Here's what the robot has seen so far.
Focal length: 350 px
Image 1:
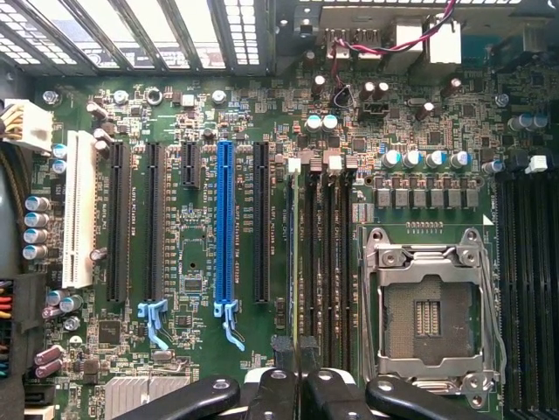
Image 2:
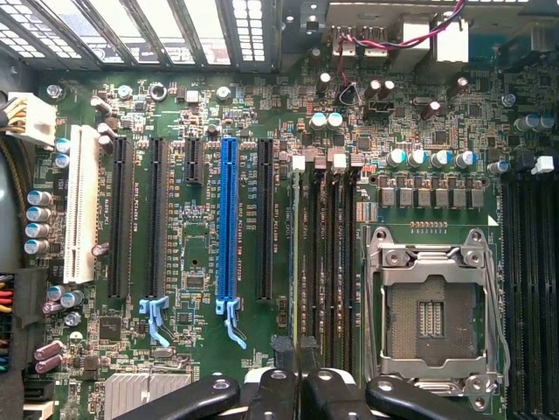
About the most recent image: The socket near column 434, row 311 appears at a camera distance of 8 inches.
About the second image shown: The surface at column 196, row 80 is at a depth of 8 inches.
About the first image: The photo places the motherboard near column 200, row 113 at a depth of 8 inches.
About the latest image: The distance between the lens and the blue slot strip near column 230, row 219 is 8 inches.
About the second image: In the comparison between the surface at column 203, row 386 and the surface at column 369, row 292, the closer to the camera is the surface at column 203, row 386.
